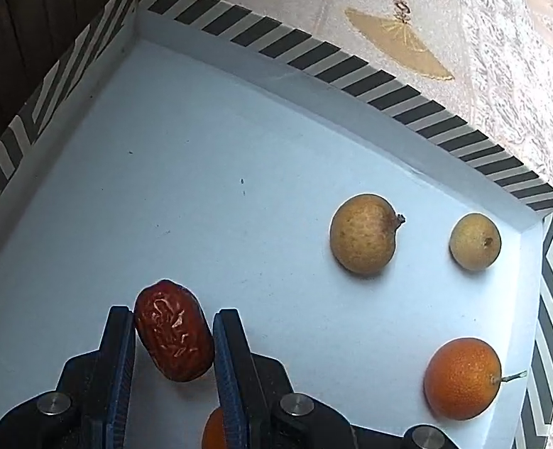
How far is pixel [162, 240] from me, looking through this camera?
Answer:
5.9 in
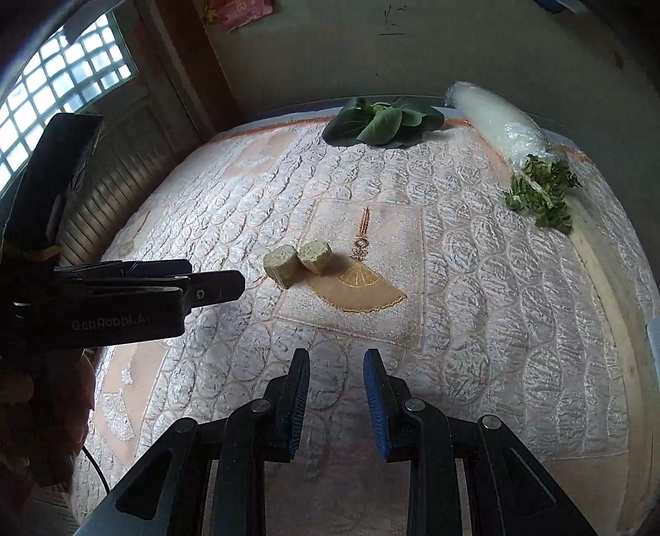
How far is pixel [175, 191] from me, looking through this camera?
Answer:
14.7 in
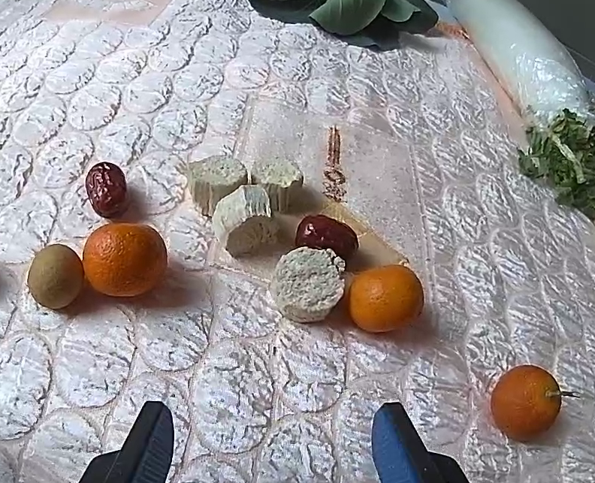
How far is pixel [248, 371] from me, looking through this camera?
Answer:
6.6 in
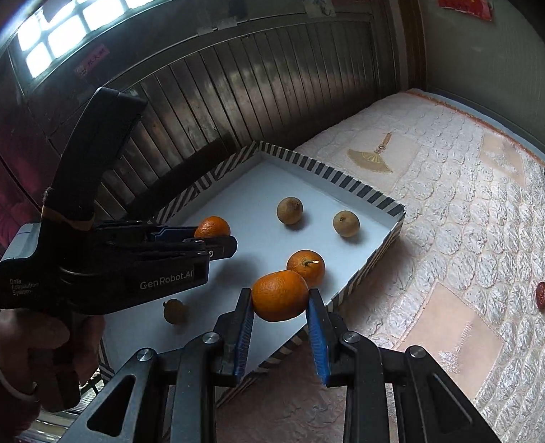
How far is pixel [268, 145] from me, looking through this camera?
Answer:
11.2 in
